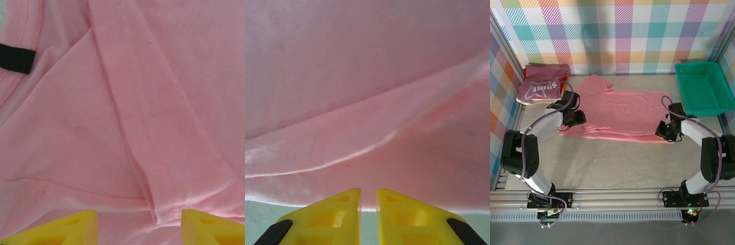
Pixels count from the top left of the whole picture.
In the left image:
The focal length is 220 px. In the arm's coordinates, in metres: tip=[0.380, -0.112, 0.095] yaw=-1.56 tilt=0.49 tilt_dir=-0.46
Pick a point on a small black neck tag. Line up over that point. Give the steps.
Small black neck tag: at (15, 58)
Where the gripper would land: (115, 182)
Gap right in the picture ~ -0.067 m
Gap up in the picture ~ 0.087 m
Picture right, in the arm's axes = (cos(yaw), sin(yaw)) = (cos(-1.56), sin(-1.56)) = (0.011, -1.000)
Picture up, in the arm's axes = (-sin(yaw), cos(yaw)) = (1.000, 0.011)
Move = gap right * picture right + gap up * picture up = -0.067 * (0.011, -1.000) + 0.087 * (1.000, 0.011) = (0.086, 0.068) m
New position = tip + move = (0.380, -0.112) + (0.086, 0.068) = (0.466, -0.044) m
Distance to move = sqrt(0.086**2 + 0.068**2) = 0.110 m
Lined up to begin with (within 0.02 m)? 0.110 >= 0.02, so no
